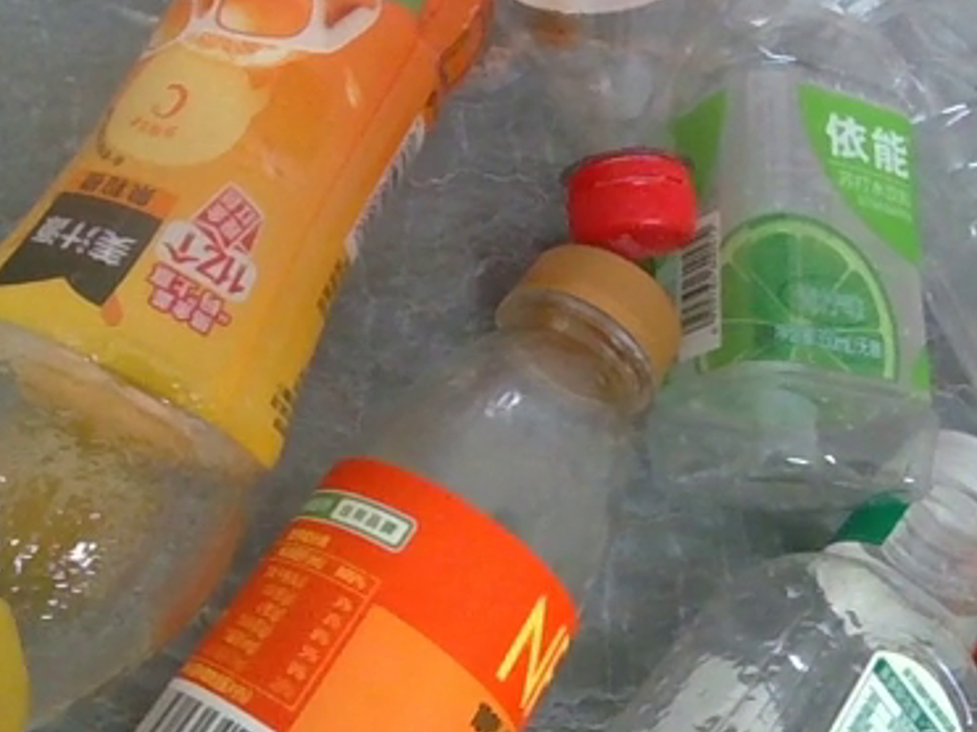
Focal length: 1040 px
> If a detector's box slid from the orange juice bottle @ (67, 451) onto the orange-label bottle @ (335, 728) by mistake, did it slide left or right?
Right.
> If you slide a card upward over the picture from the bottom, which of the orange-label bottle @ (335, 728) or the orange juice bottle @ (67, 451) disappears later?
The orange juice bottle.
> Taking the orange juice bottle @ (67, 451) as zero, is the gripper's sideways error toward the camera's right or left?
Right.
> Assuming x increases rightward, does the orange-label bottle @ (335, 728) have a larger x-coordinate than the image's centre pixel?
No.
